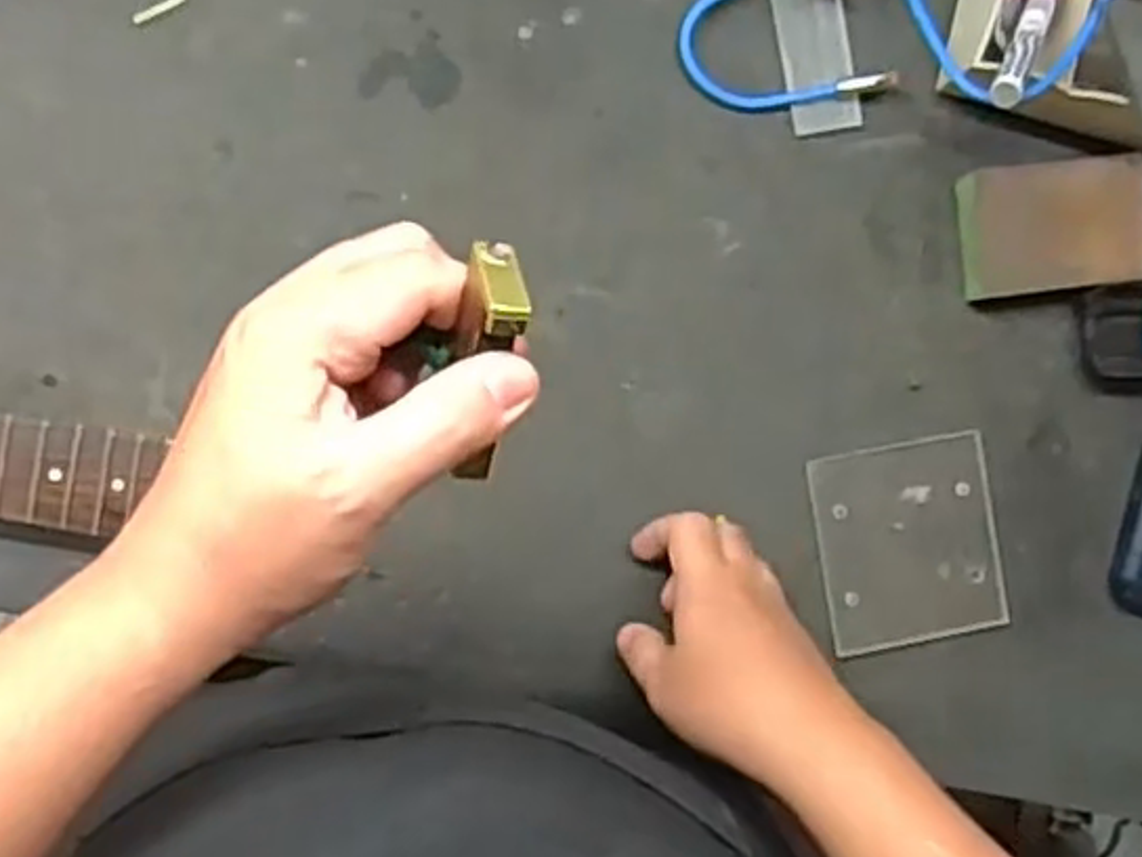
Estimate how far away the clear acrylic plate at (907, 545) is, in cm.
71.0
